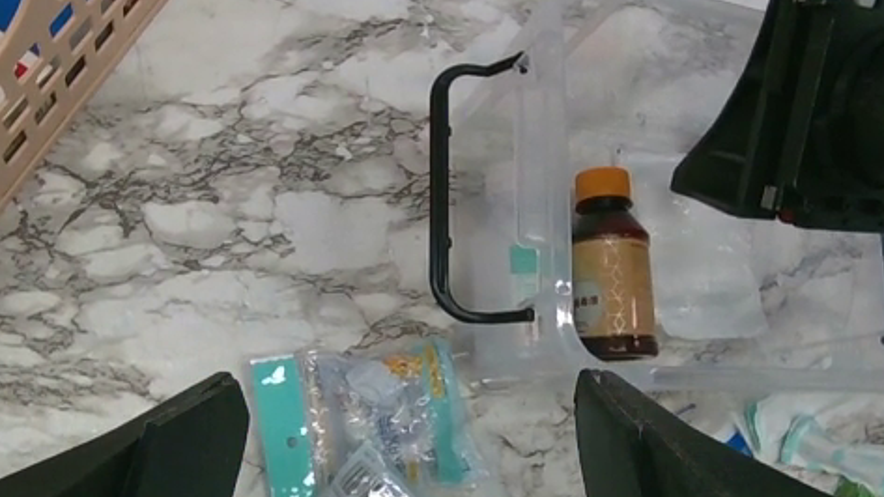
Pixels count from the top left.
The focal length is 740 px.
Best lateral move for the gripper to line up with the orange cap at column 597, row 182: right.
the on-screen vertical direction for getting the brown bottle to the orange cap at column 597, row 182 is up
In the image, the sideways direction toward the brown bottle for the gripper is right.
